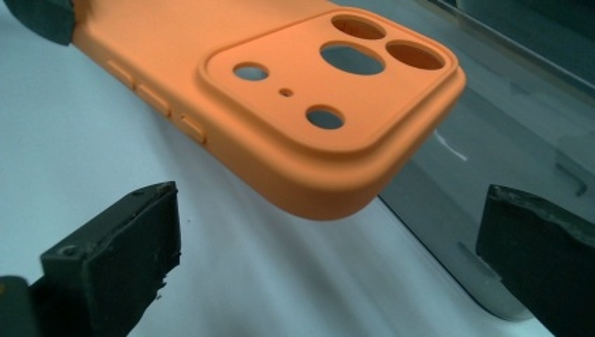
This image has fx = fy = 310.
Question: Along the viewing direction, how far away is the case located at <295, 90>, in mm?
Answer: 72 millimeters

Question: At what distance from the camera does pixel <350, 261> appear, in mm?
Answer: 144 millimeters

Question: Depth to pixel <459, 38>, please. (Unit: mm)
Answer: 315 millimeters

Question: Given 300 millimeters, is pixel <524, 177> nearer the camera than that? Return a boolean.
Answer: true

